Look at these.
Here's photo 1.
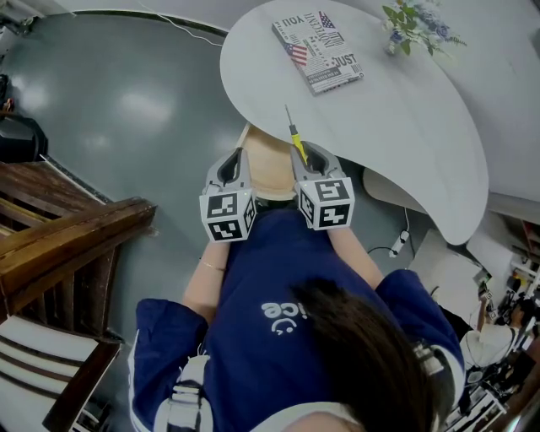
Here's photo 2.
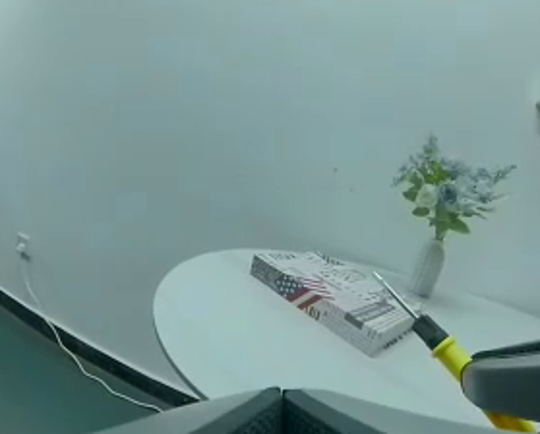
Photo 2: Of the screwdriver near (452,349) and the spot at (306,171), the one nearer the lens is the screwdriver near (452,349).
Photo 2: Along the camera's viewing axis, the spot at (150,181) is 877 mm out.
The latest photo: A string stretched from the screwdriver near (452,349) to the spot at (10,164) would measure 1596 mm.
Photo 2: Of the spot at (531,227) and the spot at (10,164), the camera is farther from the spot at (10,164).
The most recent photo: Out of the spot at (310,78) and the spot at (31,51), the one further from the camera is the spot at (31,51).
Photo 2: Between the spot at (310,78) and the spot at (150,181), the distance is 556 mm.
